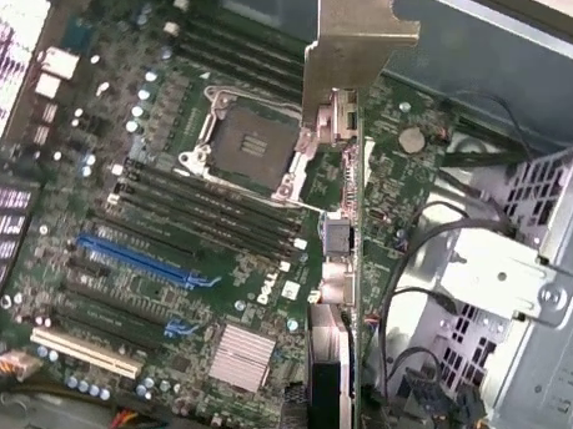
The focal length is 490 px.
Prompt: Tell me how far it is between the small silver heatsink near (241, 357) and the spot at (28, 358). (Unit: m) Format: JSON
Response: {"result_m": 0.168}

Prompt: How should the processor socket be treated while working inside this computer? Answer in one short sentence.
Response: Avoid touching or bumping the middle of the socket, since its contacts are easily damaged.

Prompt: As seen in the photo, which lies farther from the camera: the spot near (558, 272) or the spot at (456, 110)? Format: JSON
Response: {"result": "spot at (456, 110)"}

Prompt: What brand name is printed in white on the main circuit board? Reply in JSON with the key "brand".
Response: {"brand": "DELL"}

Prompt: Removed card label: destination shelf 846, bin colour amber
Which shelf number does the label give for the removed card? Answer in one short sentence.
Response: The removed card should go to shelf 846.

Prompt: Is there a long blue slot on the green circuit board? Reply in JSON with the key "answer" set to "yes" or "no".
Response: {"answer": "yes"}

